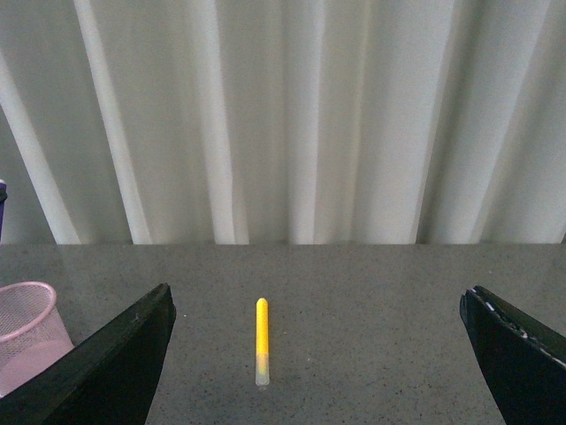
Q: Work out which of pixel (70, 56) and pixel (89, 41) is closer to the camera.
A: pixel (89, 41)
Q: Work out which of pixel (62, 383) and pixel (233, 81) is closer to the camera.
A: pixel (62, 383)
Q: Between pixel (233, 81) and pixel (103, 59), how far is it?
A: approx. 18.0 cm
Q: Compute the depth of pixel (49, 65) in camera coordinates.
A: approx. 53.1 cm
Q: What's the camera depth reading for pixel (516, 304)?
A: approx. 50.7 cm
Q: does pixel (103, 59) exceed 61 cm in distance from the camera
(Y/N)
A: N
